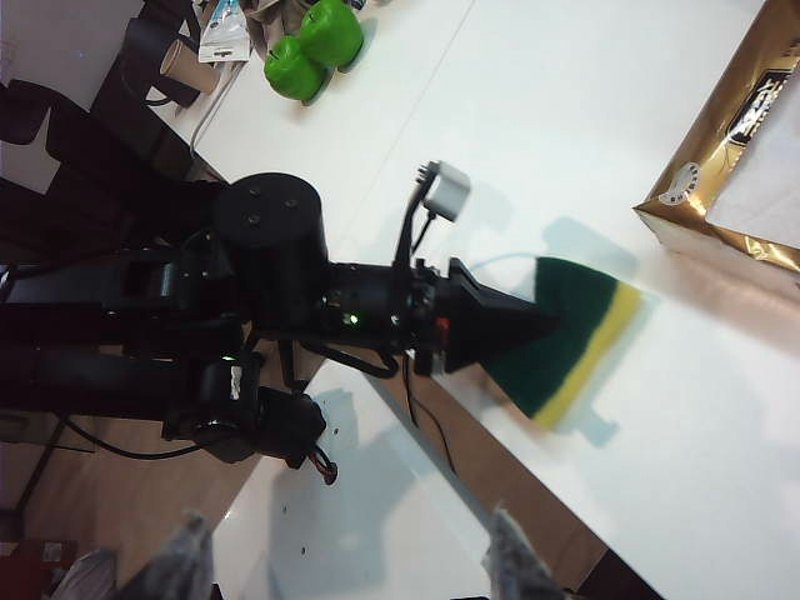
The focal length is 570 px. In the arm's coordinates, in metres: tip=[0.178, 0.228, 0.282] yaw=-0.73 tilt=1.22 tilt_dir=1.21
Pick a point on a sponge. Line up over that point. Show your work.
Sponge: at (569, 330)
Where the gripper would land: (790, 589)
Gap right in the image ~ -0.086 m
Gap up in the image ~ 0.153 m
Image right, in the arm's axes = (cos(yaw), sin(yaw)) = (cos(-0.73), sin(-0.73)) = (0.745, -0.667)
Image up, in the arm's axes = (-sin(yaw), cos(yaw)) = (0.667, 0.745)
Move = gap right * image right + gap up * image up = -0.086 * (0.745, -0.667) + 0.153 * (0.667, 0.745) = (0.038, 0.171) m
Target = tip + move = (0.178, 0.228) + (0.038, 0.171) = (0.216, 0.399) m
Distance to move = sqrt(0.038**2 + 0.171**2) = 0.175 m
Lined up to begin with (within 0.02 m)? 0.175 >= 0.02, so no
